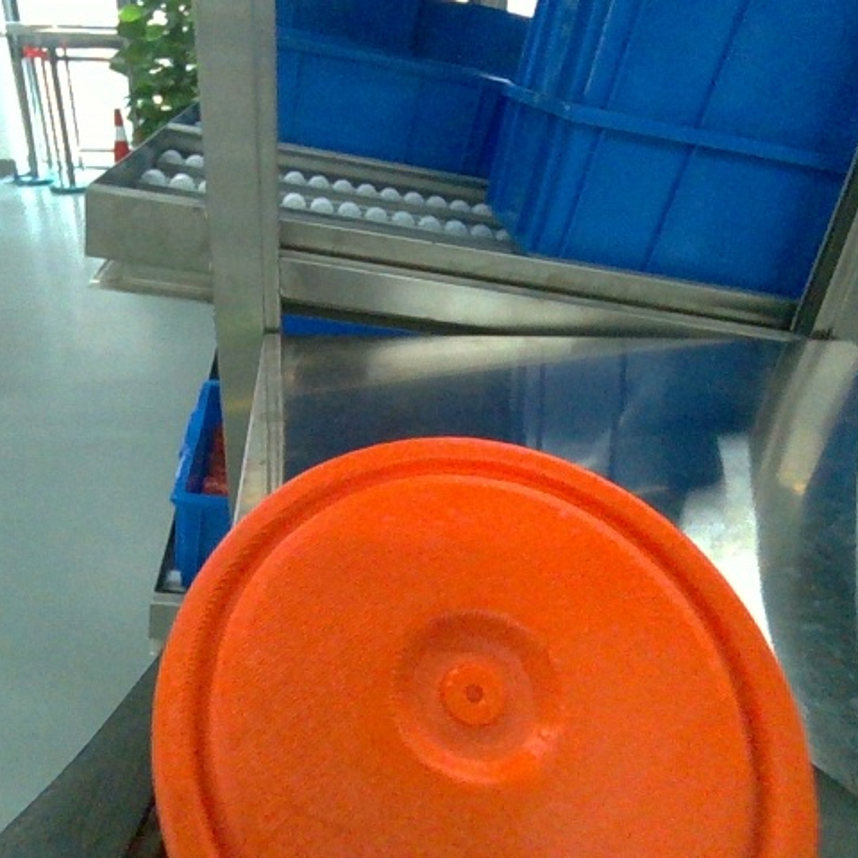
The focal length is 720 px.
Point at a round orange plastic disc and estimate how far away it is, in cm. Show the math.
Position in the image: (453, 647)
Endpoints: (167, 648), (767, 648)
Span in the image = 767 - 167 = 600 px
Real span ≈ 5.5 cm
Distance from the camera = focal length * real span / span in the image = 720 * 5.5 / 600 = 6.6 cm
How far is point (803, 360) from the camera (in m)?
0.721
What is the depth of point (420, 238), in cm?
93.1
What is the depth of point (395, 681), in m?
0.067
